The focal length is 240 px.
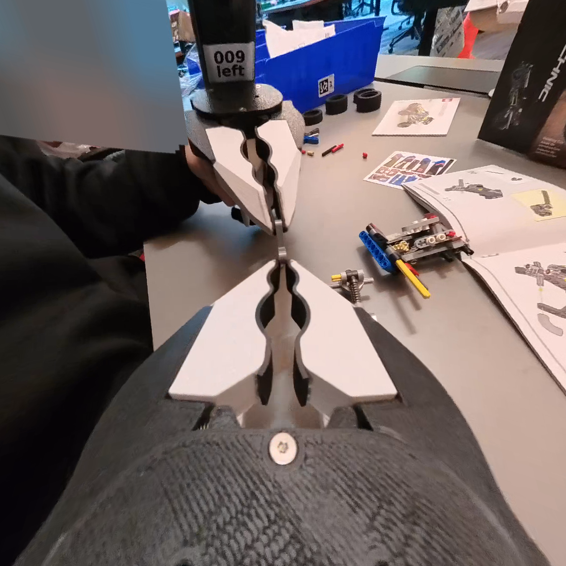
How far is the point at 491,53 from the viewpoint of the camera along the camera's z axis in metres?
2.362

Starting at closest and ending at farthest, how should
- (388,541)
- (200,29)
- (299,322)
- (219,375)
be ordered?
(388,541) < (219,375) < (299,322) < (200,29)

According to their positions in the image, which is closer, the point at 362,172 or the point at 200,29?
the point at 200,29

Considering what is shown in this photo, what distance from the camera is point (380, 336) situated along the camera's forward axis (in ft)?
0.267

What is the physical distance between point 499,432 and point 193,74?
3.525 feet

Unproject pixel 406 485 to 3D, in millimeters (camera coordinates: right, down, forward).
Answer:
(23, 38, 45)

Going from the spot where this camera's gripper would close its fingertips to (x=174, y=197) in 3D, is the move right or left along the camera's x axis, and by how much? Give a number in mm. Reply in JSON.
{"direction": "left", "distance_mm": 133}

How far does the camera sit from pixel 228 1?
15.4 cm

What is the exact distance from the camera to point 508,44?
2404 millimetres

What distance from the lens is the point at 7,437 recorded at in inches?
5.02

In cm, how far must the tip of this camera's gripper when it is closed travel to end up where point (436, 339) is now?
12.2

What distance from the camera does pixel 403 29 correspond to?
367.7 centimetres

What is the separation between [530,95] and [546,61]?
0.088 feet

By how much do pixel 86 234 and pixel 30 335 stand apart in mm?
203

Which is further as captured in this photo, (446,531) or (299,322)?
(299,322)

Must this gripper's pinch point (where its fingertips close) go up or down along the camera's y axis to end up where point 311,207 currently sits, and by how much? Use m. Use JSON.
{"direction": "up", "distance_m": 0.079}

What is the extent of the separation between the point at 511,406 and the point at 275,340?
0.493 feet

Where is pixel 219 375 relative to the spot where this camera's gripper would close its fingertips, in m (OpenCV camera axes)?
(-0.018, 0.041, -0.084)

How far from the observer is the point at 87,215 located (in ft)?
0.977

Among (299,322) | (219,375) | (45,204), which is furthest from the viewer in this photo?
(45,204)

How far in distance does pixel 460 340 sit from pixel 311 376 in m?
0.149

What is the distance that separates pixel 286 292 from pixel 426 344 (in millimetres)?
116

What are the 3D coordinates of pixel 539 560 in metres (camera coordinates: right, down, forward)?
(0.043, 0.046, 0.040)

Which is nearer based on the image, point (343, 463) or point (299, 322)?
point (343, 463)

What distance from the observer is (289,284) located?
12.9cm

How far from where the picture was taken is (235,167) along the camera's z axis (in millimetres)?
155

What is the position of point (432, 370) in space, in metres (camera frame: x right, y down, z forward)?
(0.098, 0.057, 0.155)
